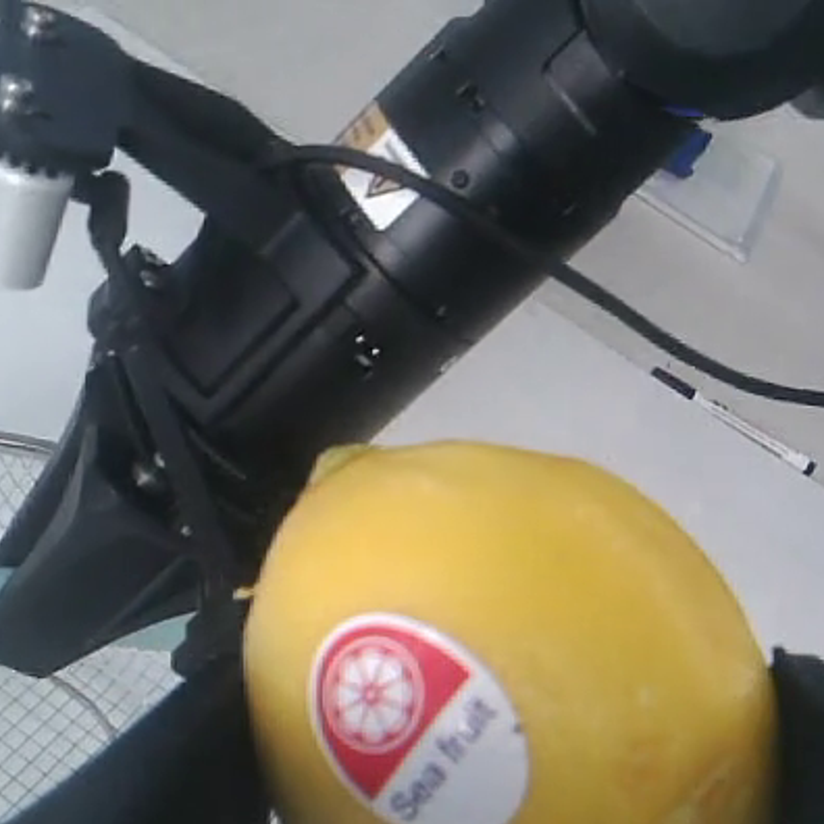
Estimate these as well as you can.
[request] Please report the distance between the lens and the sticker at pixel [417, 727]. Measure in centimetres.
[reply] 9.2 centimetres.
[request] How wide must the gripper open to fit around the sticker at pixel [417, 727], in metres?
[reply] 0.023 metres.
